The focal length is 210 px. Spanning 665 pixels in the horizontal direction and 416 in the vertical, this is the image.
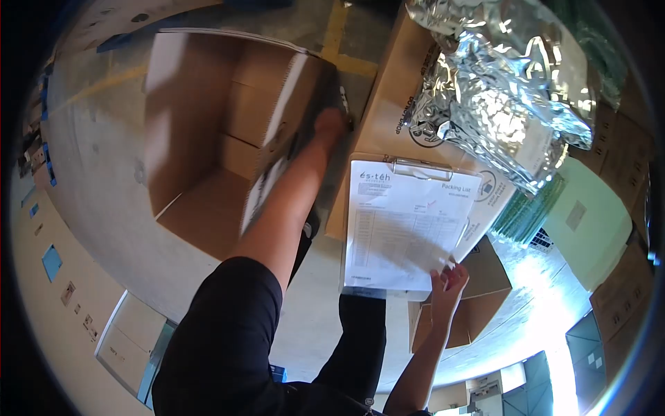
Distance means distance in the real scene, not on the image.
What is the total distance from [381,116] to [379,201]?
0.135m

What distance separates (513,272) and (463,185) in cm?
126.6

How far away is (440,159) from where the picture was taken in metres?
0.281

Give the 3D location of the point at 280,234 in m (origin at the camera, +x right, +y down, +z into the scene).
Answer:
(-0.068, 0.030, 0.252)

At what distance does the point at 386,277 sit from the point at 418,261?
0.262ft

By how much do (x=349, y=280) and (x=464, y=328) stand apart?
87.1 cm

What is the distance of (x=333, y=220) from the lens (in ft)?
1.234

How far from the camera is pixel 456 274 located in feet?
1.306

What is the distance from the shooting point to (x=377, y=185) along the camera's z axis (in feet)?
1.059

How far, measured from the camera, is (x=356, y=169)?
1.024ft

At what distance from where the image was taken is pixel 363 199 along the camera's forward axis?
1.110 feet

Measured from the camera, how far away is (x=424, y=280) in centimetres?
43.1

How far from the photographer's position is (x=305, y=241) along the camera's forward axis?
2.487 feet

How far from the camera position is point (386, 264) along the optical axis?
0.413 m

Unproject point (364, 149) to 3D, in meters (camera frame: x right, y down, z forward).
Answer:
(0.041, -0.087, 0.303)

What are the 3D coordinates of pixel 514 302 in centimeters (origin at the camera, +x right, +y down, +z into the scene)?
(143.2, 74.7, 114.4)

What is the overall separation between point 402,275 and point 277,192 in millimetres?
307

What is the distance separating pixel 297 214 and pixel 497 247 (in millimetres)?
1090
